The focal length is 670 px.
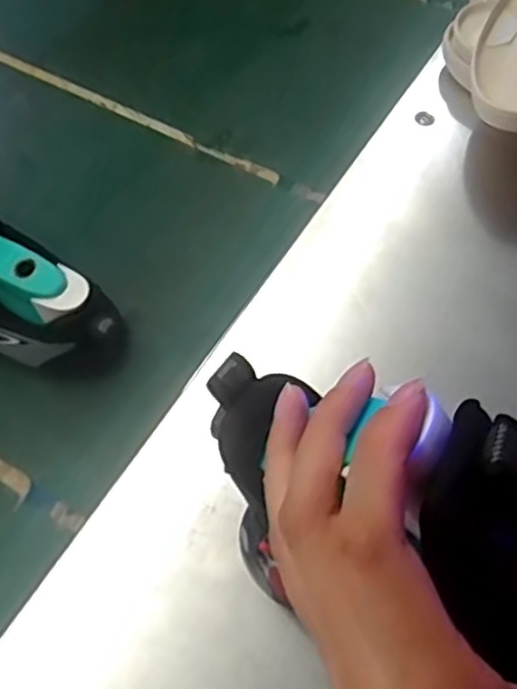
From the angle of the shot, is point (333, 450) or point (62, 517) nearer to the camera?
point (333, 450)

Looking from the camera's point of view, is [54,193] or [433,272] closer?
[433,272]

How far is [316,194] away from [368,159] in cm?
5.7

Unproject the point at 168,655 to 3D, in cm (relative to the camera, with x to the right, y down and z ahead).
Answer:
(-4.7, 17.0, 41.8)

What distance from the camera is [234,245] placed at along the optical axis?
0.576 m

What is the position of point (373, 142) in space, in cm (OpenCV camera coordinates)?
(10.7, -18.8, 59.3)

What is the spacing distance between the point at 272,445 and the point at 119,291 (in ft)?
1.219

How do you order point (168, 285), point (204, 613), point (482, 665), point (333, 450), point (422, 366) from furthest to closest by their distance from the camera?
point (168, 285)
point (422, 366)
point (204, 613)
point (333, 450)
point (482, 665)

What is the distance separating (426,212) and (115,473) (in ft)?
1.005

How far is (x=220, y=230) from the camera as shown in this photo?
583 millimetres

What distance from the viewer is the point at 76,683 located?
0.422m

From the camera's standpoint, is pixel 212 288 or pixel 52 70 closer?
pixel 212 288

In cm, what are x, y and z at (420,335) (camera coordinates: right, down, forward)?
(11.8, -0.7, 47.8)

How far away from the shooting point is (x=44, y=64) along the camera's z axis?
2.249 feet

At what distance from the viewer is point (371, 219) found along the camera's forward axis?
533mm

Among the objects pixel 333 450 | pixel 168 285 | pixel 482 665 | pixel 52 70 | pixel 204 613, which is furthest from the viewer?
pixel 52 70

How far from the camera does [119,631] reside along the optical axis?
0.429 meters

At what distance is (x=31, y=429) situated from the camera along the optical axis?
1.715 feet

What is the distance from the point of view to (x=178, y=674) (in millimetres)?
413

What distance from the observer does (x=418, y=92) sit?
24.13 inches

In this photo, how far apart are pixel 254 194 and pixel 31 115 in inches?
9.77

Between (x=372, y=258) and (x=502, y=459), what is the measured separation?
371mm

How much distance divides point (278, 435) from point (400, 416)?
0.055m
